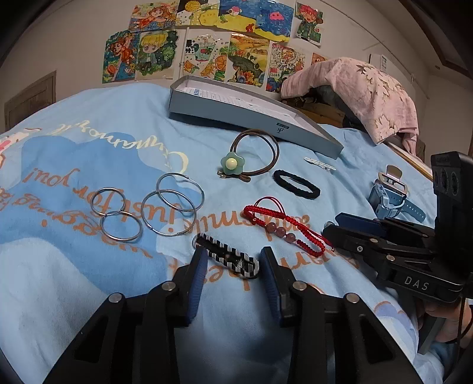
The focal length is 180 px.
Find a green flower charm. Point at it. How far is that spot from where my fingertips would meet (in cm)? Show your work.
Where the fingertips would meet: pixel (233, 253), depth ~ 13.1 cm
Green flower charm: pixel (232, 163), depth ~ 17.6 cm
Forward = object depth - fingertip depth = 17.6 - 13.1 = 4.5 cm
Right of the fingertips ~ -0.1 cm
Down from the fingertips ~ -7.7 cm
Distance = sqrt(forward**2 + right**2 + down**2) = sqrt(4.5**2 + (-0.1)**2 + (-7.7)**2) = 8.9 cm
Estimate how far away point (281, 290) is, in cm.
7.3
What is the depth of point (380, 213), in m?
0.186
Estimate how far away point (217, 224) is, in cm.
12.6
